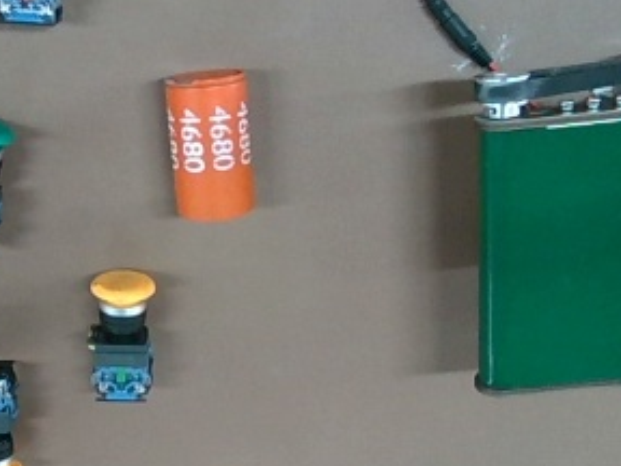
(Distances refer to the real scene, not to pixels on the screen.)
What is the Euclidean distance between the point at (x=22, y=46) and the point at (x=391, y=29)? Answer: 21.3 cm.
I want to know how far the point at (x=391, y=29) is from the camera. Answer: 49.3 cm.
Estimate the camera's range to the point at (x=568, y=119). Answer: 45.2 cm.
Any idea how far the point at (x=255, y=7) is from the point at (x=279, y=5)? Answer: 1.3 cm.
What is the distance between the camera and the point at (x=22, y=46)? Answer: 46.6 cm.
Tell me the distance from the viewpoint to the point at (x=255, y=7). Answer: 47.9 cm.
From this vantage point, how far off is the point at (x=279, y=5)? Answer: 48.0 cm.
Less than 100 cm between the lens and the point at (x=281, y=290)? Write 1 for yes and 0 for no. Answer: 1
